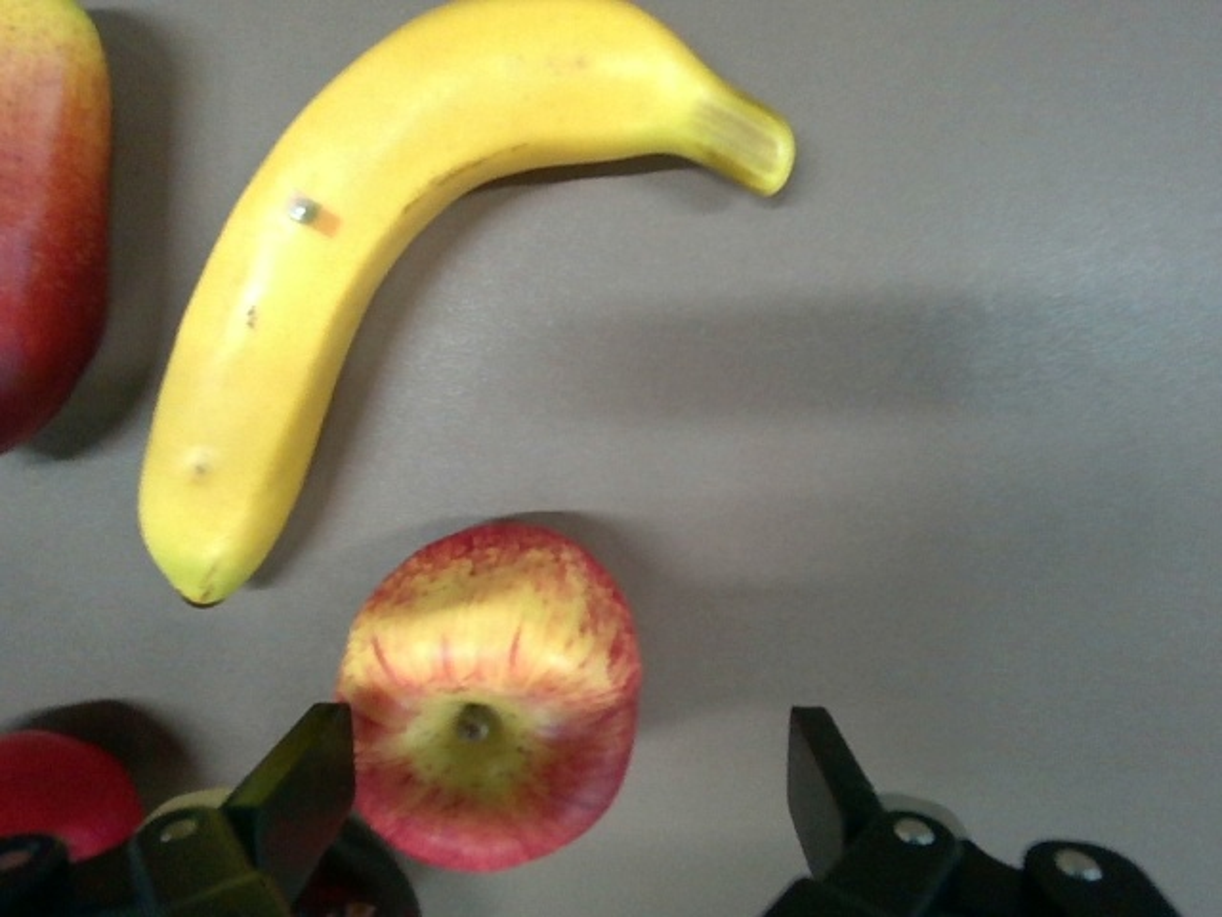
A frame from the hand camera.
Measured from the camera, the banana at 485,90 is 16 cm away.
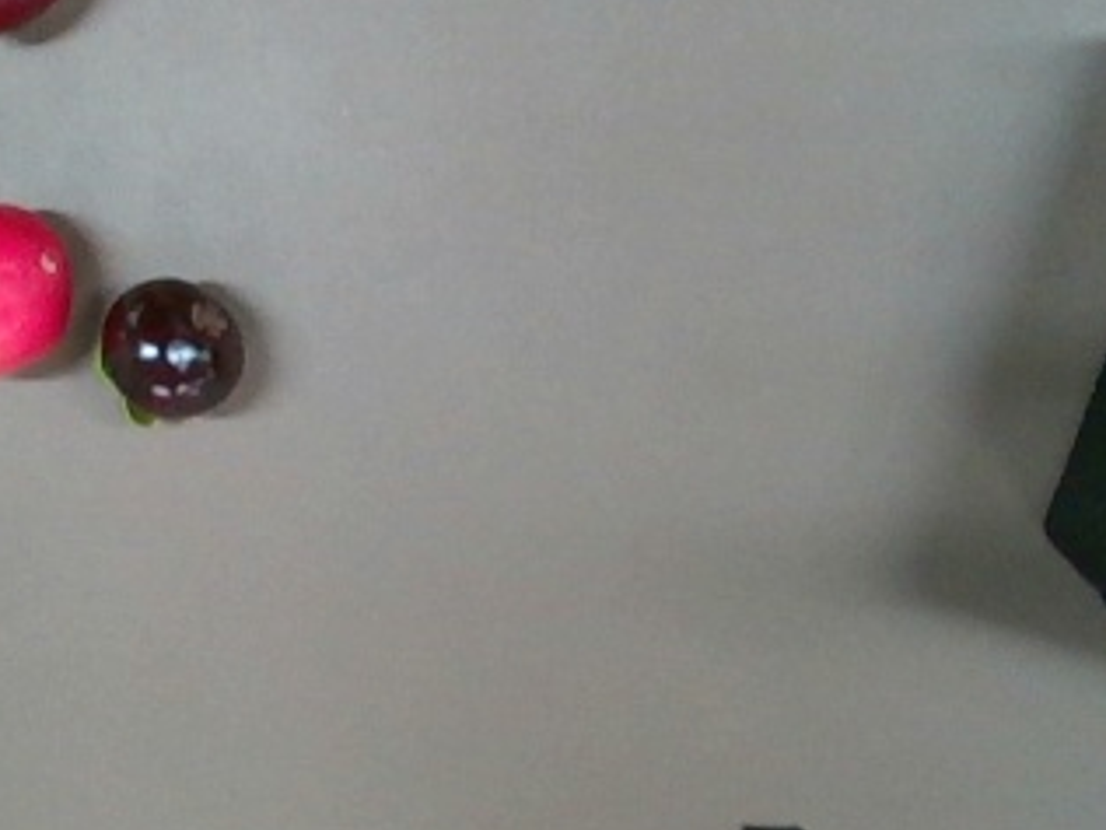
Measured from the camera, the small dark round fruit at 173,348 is 56 cm away.
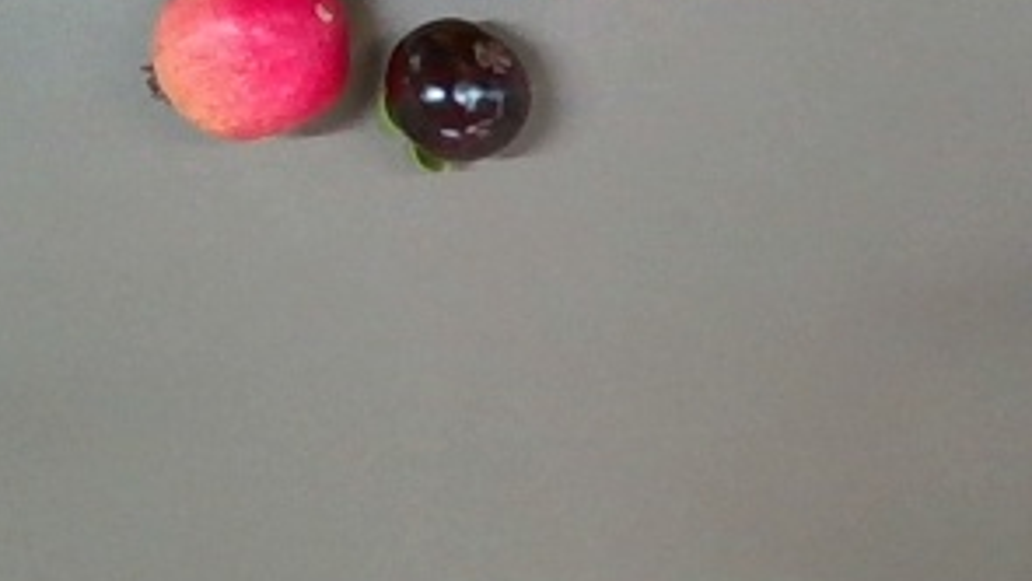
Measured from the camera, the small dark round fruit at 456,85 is 55 cm away.
